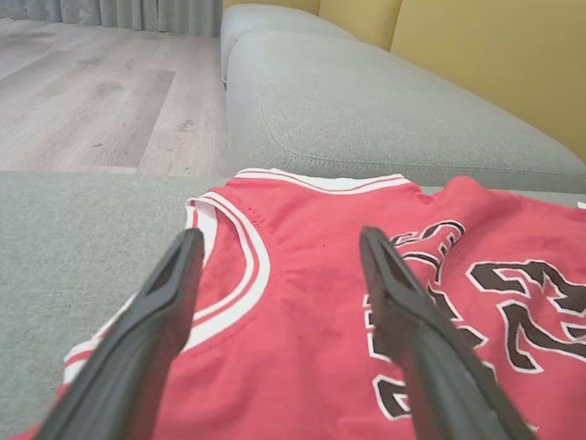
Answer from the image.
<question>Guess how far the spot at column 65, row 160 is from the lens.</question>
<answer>43.0 inches</answer>
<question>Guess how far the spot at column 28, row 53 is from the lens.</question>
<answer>80.2 inches</answer>
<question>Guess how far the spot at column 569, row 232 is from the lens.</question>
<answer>12.6 inches</answer>
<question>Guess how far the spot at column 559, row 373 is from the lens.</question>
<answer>7.6 inches</answer>
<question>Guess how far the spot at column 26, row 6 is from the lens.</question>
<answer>112.3 inches</answer>
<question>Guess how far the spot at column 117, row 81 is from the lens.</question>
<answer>71.0 inches</answer>
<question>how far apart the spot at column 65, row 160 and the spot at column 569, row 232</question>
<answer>46.6 inches</answer>
